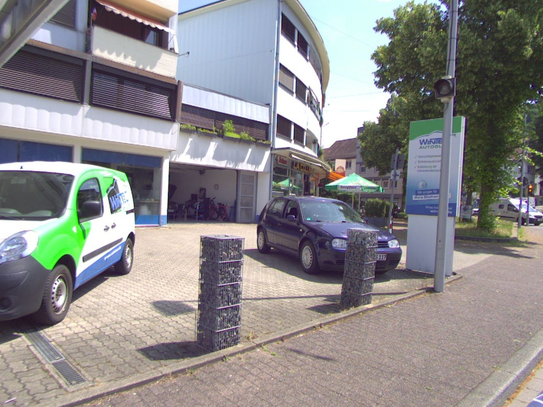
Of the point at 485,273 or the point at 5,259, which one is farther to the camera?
the point at 485,273

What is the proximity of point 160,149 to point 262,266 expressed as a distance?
961 centimetres

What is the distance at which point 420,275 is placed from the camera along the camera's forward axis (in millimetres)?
7908

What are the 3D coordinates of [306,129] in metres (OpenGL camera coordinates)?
(2.32, 4.82, -26.99)

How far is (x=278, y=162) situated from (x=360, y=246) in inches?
638

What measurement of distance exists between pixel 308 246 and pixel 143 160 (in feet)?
32.7

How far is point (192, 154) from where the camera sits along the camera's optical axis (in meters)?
16.9

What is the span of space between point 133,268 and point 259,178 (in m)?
14.1

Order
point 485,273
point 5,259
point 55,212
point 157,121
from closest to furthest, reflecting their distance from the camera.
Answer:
point 5,259 < point 55,212 < point 485,273 < point 157,121

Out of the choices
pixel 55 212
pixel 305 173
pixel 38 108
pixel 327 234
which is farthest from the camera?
pixel 305 173

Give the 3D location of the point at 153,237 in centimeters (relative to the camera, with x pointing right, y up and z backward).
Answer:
(-370, -103, -1200)

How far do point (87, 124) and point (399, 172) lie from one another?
395 inches

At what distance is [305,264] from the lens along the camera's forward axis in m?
7.54

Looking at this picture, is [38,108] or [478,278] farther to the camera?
[38,108]

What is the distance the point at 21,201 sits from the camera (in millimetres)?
5332

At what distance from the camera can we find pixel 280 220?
8.74m

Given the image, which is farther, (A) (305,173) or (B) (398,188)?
(A) (305,173)

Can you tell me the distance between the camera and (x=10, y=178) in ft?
17.6

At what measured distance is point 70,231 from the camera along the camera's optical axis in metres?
4.21

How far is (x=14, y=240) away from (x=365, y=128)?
41325 millimetres

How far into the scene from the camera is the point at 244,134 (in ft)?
62.3

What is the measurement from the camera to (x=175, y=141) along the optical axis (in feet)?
50.6

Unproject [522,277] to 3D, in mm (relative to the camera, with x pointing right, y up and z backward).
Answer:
(5128, -1473, -8636)
